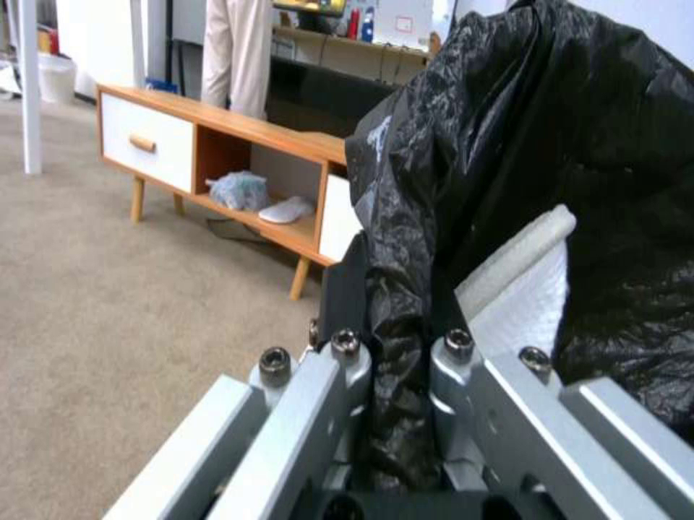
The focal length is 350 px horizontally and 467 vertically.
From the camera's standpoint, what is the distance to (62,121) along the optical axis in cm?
240.3

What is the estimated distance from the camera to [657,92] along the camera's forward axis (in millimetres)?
162

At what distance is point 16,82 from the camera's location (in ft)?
8.834

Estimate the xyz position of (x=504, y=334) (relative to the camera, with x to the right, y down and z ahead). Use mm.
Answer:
(63, 22, 138)

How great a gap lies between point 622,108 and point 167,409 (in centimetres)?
78.0

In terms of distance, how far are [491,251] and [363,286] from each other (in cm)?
8.3

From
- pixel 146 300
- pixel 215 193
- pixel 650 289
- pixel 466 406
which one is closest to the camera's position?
pixel 466 406

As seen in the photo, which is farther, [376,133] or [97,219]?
[97,219]

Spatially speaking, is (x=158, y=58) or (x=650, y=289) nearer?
(x=650, y=289)

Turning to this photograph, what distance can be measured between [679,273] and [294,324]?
933 mm

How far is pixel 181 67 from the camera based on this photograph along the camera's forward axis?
292.3 cm

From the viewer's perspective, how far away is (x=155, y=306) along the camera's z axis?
96.7cm

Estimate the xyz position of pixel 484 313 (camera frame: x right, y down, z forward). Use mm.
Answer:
(55, 16, 138)

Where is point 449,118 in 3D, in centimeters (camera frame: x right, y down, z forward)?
(3.6, -3.7, 12.1)

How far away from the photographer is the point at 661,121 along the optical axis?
0.165 meters

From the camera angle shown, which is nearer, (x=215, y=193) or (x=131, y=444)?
(x=131, y=444)

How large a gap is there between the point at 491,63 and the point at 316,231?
0.920 metres

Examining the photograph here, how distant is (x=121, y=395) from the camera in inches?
27.77

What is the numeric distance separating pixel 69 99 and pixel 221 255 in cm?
271.1

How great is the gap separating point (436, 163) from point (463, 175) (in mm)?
22

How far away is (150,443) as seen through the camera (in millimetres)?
633

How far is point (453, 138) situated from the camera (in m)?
0.119

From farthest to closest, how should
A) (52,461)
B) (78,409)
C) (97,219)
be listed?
1. (97,219)
2. (78,409)
3. (52,461)
